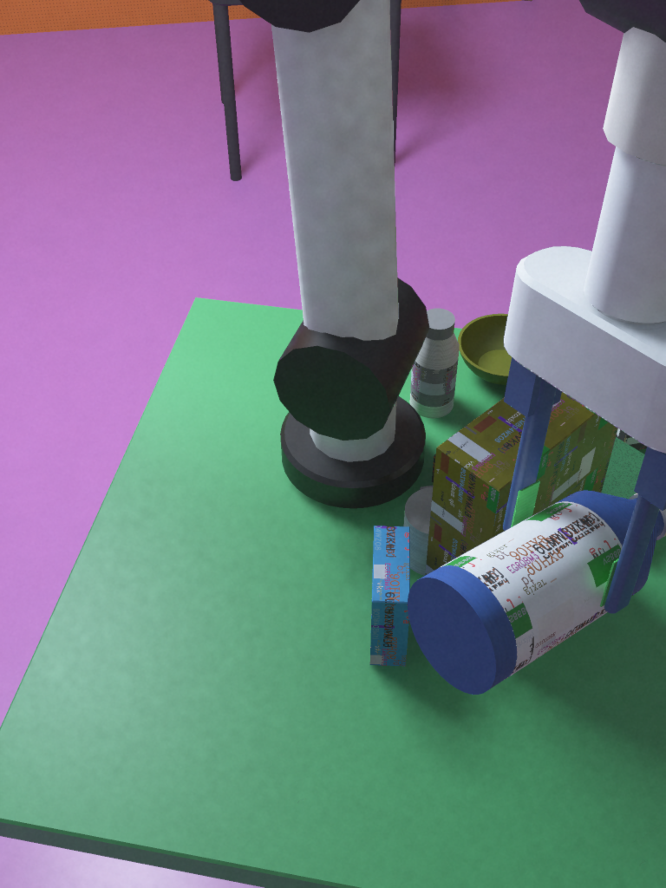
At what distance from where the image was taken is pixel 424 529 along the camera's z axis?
2.795ft

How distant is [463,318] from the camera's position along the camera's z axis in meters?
2.211

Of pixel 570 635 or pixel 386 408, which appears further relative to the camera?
pixel 386 408

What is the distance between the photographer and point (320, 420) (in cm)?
88.1

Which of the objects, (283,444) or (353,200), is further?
(283,444)

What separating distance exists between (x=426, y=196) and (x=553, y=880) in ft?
6.635

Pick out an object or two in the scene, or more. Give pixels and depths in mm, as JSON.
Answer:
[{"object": "box", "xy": [390, 596], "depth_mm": 769}]

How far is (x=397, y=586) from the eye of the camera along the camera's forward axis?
2.544 feet

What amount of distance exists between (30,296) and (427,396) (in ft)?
4.925

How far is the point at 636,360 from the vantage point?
18.21 inches

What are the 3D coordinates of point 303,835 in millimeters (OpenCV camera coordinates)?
(-20, 271, 734)

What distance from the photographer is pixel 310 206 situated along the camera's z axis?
2.475 feet

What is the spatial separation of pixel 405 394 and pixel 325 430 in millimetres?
176

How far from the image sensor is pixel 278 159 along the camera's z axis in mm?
2650

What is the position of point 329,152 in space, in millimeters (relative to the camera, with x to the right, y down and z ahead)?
(-3, -198, 717)

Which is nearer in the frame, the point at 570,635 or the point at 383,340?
the point at 570,635

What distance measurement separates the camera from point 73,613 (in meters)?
0.865

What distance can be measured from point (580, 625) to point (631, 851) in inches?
9.93
